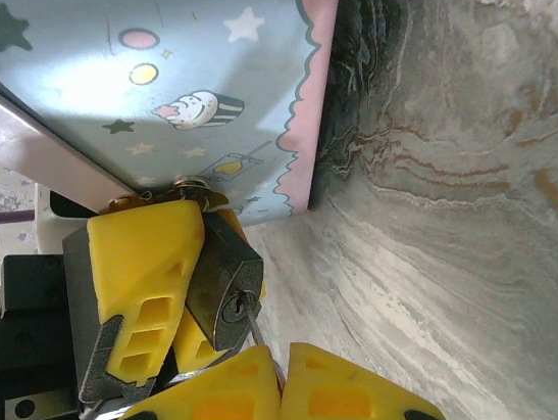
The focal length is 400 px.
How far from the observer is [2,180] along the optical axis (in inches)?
25.38

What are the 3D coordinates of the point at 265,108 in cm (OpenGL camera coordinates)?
(-0.4, 2.8, -11.0)

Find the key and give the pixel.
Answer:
(256, 328)

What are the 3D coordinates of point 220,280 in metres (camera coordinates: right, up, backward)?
(-0.018, -0.021, -0.121)

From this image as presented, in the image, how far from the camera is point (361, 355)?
173 mm

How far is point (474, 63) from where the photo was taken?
0.269ft

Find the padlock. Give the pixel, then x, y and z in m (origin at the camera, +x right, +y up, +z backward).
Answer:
(224, 271), at (-0.016, -0.019, -0.120)

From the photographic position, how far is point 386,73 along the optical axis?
115 millimetres

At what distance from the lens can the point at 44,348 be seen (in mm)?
143

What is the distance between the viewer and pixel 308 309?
0.249 m

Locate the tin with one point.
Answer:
(153, 62)

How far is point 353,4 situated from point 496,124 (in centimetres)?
7.0

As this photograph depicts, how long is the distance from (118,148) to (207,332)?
2.49 inches

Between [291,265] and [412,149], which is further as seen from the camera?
[291,265]

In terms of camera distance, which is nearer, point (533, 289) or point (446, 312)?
point (533, 289)

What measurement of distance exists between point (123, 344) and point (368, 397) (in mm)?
84

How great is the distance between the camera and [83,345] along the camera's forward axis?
0.125m

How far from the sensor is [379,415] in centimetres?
6.2

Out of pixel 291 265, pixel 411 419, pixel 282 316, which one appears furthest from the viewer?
pixel 282 316

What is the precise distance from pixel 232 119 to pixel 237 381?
0.068m
